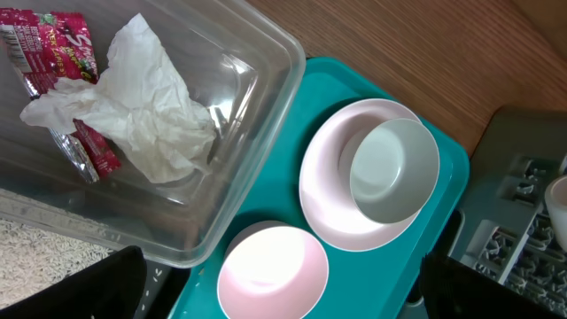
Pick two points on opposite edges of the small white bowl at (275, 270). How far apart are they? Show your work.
Real span ≈ 11.5 cm
Edges: (221, 269), (328, 269)
Span in the image = 328 − 221 = 107 px
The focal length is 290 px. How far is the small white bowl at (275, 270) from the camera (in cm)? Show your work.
Depth = focal length × real span / span in the image = 290 × 11.5 / 107 = 31.2 cm
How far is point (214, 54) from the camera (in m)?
0.280
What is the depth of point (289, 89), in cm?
21.0
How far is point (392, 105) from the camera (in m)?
0.332
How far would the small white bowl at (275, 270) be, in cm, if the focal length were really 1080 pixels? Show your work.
Depth = focal length × real span / span in the image = 1080 × 11.5 / 107 = 116.1 cm
